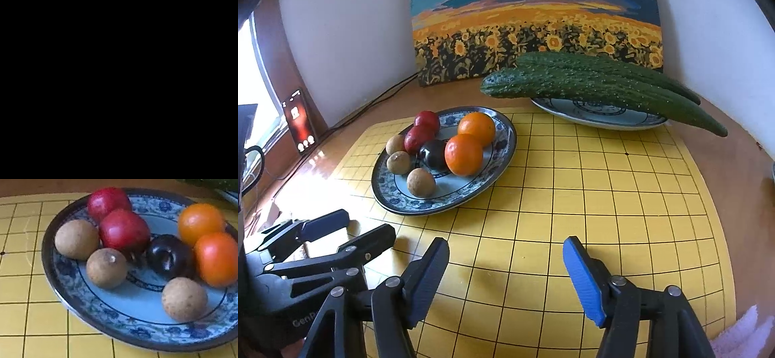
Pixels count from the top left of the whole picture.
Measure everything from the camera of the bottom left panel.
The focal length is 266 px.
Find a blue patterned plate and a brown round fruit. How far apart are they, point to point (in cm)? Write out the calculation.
Blue patterned plate: pixel (134, 329), depth: about 13.5 cm
Brown round fruit: pixel (185, 298), depth: about 12.8 cm
Gap in the image plane: about 2.9 cm
Depth gap = 13.5 - 12.8 = 0.7 cm
Total distance = sqrt(gap in the image plane^2 + depth gap^2) = sqrt(2.9^2 + 0.7^2) = 3.0 cm
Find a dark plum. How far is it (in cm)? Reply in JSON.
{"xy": [169, 258], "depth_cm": 14.6}
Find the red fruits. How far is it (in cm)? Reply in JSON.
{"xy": [108, 202], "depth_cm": 16.6}
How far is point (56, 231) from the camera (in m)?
0.170
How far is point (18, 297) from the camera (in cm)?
15.6
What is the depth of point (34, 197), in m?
0.225
